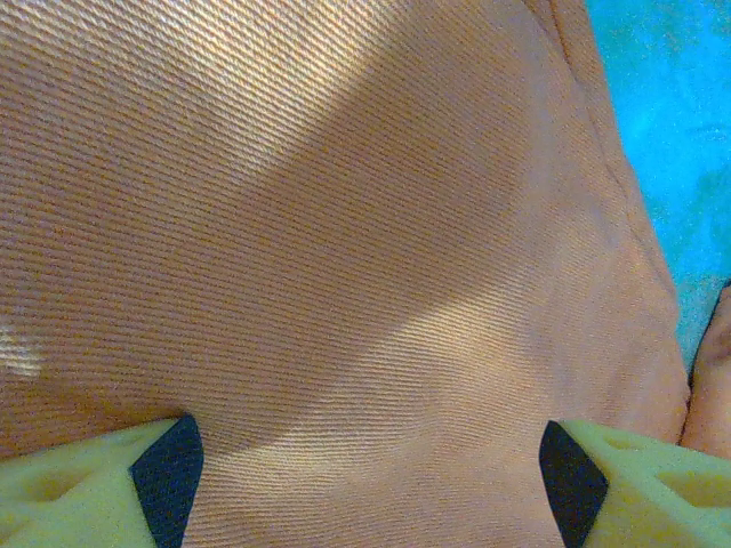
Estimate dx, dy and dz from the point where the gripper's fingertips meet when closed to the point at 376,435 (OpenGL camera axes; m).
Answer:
(0.002, -0.017, -0.034)

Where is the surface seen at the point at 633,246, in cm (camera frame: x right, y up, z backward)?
(12.9, 1.3, -21.4)

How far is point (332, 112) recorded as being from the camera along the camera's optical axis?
10.3 cm

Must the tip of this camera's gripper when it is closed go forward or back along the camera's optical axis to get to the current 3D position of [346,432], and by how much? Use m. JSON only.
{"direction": "forward", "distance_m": 0.026}

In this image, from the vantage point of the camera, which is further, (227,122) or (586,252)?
(586,252)

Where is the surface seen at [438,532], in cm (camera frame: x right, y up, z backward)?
(2.5, -9.0, -15.6)

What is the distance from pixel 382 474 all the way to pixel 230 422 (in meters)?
0.06

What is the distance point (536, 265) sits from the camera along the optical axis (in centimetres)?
16.5

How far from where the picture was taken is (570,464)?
0.284 ft

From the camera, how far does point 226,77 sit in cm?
8.7

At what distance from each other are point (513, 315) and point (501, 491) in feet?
0.24

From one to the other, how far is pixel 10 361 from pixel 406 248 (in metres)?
0.09

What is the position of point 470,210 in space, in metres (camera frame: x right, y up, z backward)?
(0.032, 0.019, -0.138)

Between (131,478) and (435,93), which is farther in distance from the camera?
(435,93)

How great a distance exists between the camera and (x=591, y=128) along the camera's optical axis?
6.80 inches

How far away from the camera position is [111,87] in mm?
76

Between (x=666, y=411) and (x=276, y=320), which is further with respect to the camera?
(x=666, y=411)

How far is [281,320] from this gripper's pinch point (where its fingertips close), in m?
0.03

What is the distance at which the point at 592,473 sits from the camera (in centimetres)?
8.0

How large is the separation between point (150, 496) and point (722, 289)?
0.38 metres

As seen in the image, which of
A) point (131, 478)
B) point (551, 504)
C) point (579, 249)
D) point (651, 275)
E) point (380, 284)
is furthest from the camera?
point (651, 275)

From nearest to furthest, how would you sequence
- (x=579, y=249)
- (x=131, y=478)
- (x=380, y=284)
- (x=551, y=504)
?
(x=131, y=478) → (x=551, y=504) → (x=380, y=284) → (x=579, y=249)

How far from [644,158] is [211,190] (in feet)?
0.66

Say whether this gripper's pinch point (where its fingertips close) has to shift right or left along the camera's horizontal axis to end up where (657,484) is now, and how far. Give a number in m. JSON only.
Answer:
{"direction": "right", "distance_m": 0.042}

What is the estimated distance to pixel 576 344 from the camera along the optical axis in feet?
0.64

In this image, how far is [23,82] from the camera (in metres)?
0.07

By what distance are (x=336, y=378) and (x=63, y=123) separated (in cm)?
8.0
